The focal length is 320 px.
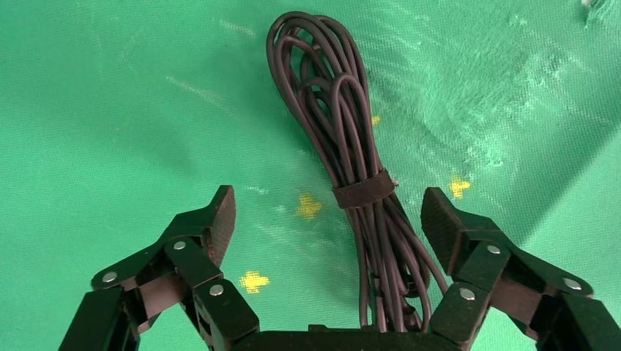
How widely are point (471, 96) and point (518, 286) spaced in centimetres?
10.1

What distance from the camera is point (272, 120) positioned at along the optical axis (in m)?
0.170

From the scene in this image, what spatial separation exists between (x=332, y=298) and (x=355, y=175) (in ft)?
0.256

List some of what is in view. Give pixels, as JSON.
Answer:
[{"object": "cable", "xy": [344, 139]}]

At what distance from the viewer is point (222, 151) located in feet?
0.568

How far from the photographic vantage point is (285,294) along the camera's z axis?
0.604ft

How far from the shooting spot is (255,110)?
170 millimetres

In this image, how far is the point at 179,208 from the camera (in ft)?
0.584

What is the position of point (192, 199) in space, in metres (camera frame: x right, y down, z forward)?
(-0.066, 0.011, 0.177)

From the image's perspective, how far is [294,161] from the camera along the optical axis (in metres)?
0.172

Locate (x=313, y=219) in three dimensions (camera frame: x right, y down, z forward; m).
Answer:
(0.001, 0.022, 0.176)

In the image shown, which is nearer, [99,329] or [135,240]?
[99,329]

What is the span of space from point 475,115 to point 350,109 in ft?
0.230

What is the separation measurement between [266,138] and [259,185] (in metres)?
0.026

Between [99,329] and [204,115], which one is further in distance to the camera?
[204,115]

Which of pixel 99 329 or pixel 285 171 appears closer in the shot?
pixel 99 329

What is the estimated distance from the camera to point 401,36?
0.535 ft

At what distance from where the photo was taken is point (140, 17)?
0.164 meters
